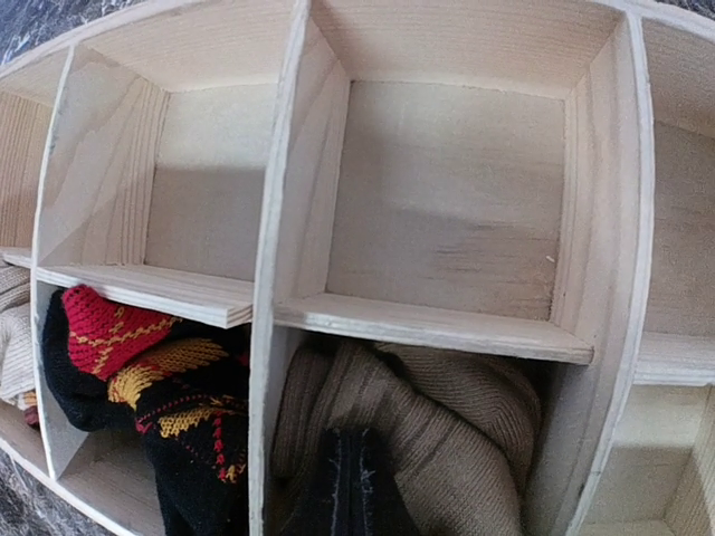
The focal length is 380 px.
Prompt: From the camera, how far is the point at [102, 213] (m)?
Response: The depth is 0.112 m.

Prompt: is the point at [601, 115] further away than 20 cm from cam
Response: Nope

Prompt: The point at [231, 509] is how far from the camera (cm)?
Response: It's roughly 7.9 cm from the lens.

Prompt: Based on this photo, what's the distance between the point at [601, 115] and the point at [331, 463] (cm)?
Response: ~9.9 cm

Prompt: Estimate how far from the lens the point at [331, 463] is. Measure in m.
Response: Looks like 0.069 m.

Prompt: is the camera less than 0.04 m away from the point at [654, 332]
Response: Nope

